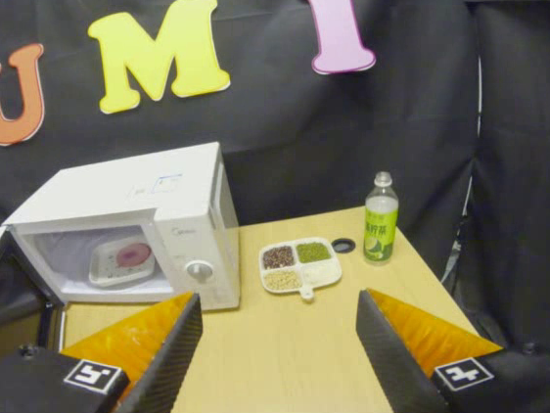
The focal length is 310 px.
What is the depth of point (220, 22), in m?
0.707
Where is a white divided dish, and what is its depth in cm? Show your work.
Location: (288, 275)
Endpoints: (260, 278), (340, 263)
Size in the image = sqrt((340 - 260)**2 + (278 - 263)**2) = 81 px
Physical size ~ 16.5 cm
Depth = focal length * physical size / size in the image = 310 * 16.5 / 81 = 63.1 cm
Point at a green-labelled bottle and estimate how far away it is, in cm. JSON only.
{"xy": [384, 200], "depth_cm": 52.6}
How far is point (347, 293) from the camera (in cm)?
52.9
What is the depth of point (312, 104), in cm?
79.4
